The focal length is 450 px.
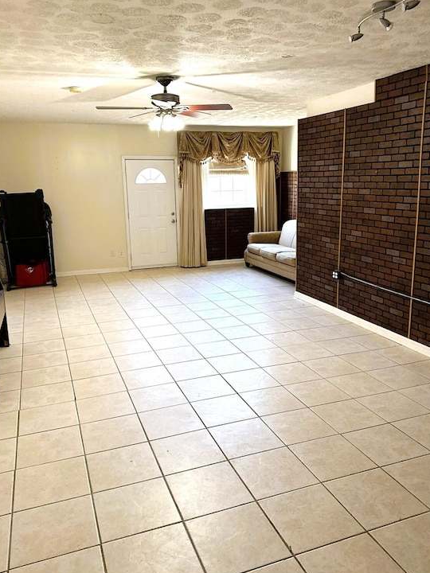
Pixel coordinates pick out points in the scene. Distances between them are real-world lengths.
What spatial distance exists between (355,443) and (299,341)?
5.44 feet

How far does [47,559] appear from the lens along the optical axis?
5.95 feet

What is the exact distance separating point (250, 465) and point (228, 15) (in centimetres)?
255

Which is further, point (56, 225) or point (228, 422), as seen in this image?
point (56, 225)

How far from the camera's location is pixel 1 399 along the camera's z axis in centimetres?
318

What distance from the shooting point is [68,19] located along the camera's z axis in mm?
2633

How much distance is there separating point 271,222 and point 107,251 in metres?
3.04

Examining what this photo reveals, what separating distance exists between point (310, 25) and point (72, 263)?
18.6ft

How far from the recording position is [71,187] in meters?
7.15

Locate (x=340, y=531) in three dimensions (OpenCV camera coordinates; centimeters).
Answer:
(54, 104, 192)

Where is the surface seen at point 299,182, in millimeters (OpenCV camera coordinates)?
(1063, -1304, 5517)

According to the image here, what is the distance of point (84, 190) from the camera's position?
7.25 meters

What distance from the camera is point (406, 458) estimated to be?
240 centimetres

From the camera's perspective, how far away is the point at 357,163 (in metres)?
4.44

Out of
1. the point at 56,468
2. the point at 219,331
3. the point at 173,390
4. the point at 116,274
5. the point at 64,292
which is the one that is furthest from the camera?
the point at 116,274

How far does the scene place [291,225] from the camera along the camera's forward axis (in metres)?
7.31

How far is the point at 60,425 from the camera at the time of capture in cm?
282

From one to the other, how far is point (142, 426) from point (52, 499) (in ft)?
2.35

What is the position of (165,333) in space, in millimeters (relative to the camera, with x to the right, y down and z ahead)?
(-495, 470, 4464)

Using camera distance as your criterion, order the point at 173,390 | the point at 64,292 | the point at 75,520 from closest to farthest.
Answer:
the point at 75,520 → the point at 173,390 → the point at 64,292

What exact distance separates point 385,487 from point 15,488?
182 centimetres

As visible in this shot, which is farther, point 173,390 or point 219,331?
point 219,331

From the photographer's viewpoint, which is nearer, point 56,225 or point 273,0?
point 273,0
